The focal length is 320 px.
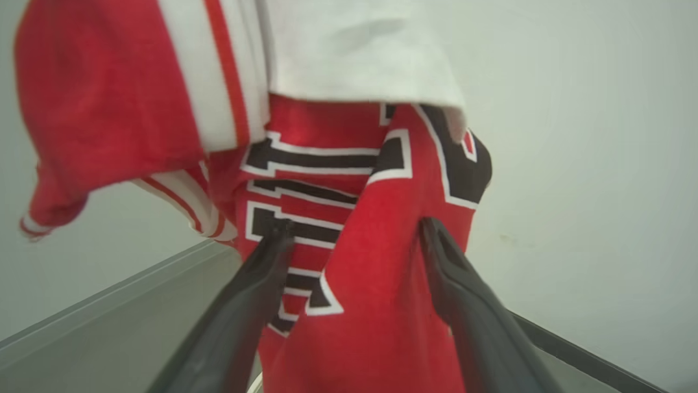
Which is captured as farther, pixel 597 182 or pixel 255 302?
pixel 597 182

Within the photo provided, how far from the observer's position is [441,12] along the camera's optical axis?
497 millimetres

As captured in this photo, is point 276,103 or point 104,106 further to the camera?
point 276,103

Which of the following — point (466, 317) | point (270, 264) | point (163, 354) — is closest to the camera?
point (466, 317)

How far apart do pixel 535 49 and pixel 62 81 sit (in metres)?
0.49

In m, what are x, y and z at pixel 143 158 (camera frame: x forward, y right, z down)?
(0.084, -0.052, -0.009)

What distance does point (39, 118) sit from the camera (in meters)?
0.08

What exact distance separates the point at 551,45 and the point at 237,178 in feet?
1.51

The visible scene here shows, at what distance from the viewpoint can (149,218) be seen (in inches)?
29.54

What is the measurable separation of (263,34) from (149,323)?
33.65 inches

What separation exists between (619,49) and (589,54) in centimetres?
3.1

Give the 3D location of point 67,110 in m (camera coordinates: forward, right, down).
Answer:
(0.080, -0.068, -0.021)

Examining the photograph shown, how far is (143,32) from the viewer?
0.08m

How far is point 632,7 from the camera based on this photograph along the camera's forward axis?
32.9 cm

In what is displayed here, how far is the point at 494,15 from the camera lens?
17.39 inches

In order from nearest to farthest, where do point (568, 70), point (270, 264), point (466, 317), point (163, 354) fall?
point (466, 317) < point (270, 264) < point (568, 70) < point (163, 354)

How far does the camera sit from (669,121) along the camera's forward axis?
33.5 centimetres

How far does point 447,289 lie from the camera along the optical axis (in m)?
0.08

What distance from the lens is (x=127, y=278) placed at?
2.474 feet

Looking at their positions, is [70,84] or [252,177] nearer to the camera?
[70,84]

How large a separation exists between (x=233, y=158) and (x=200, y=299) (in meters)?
0.81

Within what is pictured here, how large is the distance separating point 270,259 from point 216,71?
0.05 meters

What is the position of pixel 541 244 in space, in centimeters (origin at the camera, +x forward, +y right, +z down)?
(50.5, 32.2, 7.9)
